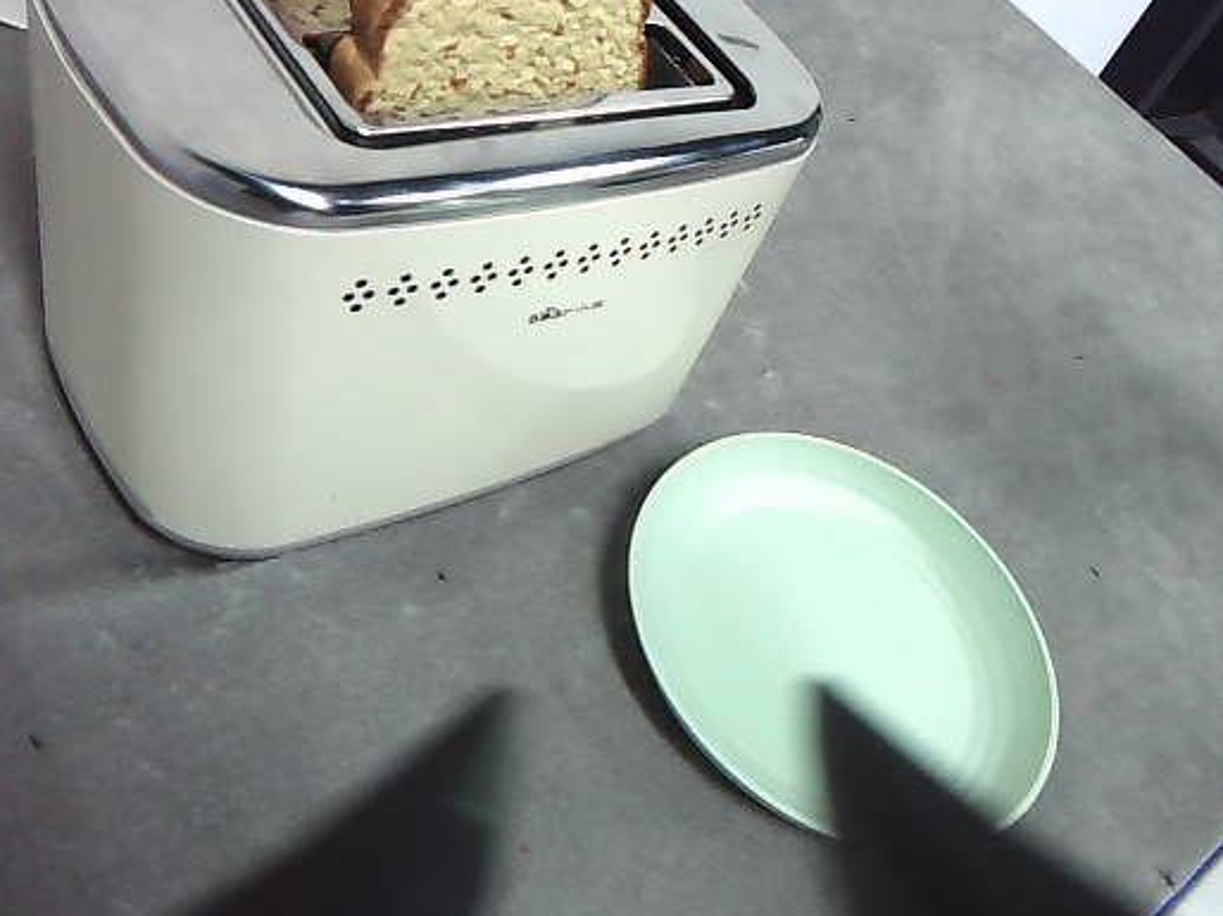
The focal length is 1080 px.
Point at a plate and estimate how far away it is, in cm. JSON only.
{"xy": [795, 562], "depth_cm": 49.9}
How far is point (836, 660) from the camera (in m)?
0.468
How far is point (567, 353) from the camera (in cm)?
39.2
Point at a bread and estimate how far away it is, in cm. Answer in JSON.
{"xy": [505, 3], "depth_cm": 32.0}
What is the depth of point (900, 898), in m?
0.087
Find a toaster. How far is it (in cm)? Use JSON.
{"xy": [329, 320], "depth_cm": 30.6}
